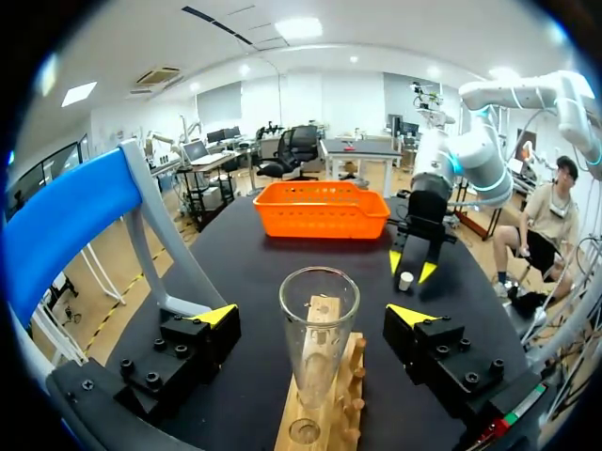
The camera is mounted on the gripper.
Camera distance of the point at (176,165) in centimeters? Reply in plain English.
Roughly 242.2 centimetres from the viewpoint.
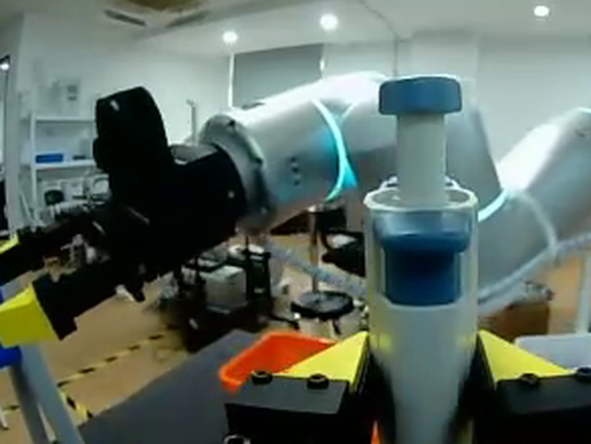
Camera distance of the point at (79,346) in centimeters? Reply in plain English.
Roughly 232.1 centimetres from the viewpoint.
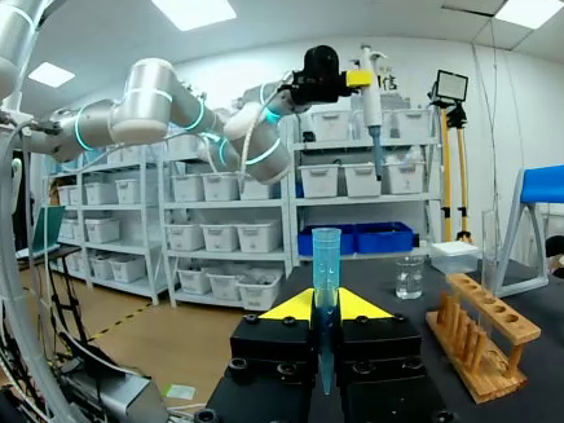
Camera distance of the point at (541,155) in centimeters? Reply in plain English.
Roughly 195.3 centimetres from the viewpoint.
